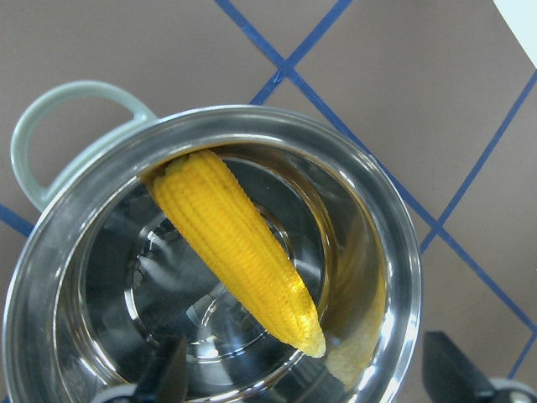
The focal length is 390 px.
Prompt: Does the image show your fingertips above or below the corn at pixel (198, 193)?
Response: below

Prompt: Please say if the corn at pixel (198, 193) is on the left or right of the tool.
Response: left

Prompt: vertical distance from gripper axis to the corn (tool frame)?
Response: up 5.4 cm

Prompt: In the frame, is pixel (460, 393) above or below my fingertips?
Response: below

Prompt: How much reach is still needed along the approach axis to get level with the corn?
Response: 8.8 cm

